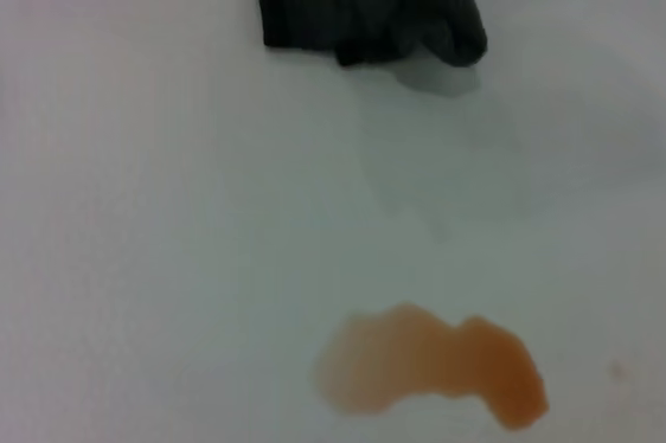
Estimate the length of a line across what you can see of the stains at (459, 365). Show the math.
Real span ≈ 7.1 cm
Opposite edges: (323, 352), (539, 374)
Apparent span = √((539 - 323)² + (374 - 352)²) = 217 px
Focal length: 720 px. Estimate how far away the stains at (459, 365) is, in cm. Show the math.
Depth = focal length · real span / apparent span = 720 · 7.1 / 217 = 23.6 cm
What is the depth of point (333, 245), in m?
0.227
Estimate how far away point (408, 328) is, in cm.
22.5
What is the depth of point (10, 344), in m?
0.194
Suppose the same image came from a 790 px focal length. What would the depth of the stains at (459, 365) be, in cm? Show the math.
Depth = focal length · real span / apparent span = 790 · 7.1 / 217 = 25.8 cm
